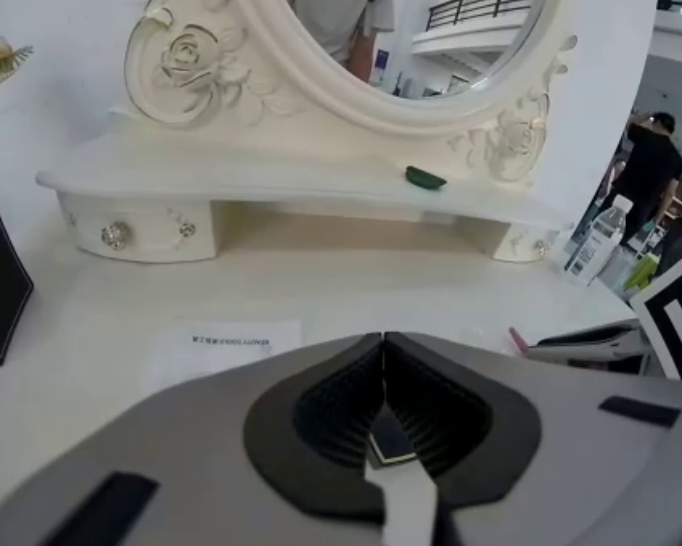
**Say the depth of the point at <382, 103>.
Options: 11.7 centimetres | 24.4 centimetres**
24.4 centimetres

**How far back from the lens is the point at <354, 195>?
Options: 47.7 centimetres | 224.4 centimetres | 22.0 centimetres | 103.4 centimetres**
22.0 centimetres

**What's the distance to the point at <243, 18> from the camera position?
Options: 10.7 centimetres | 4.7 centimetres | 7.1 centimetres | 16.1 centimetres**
16.1 centimetres

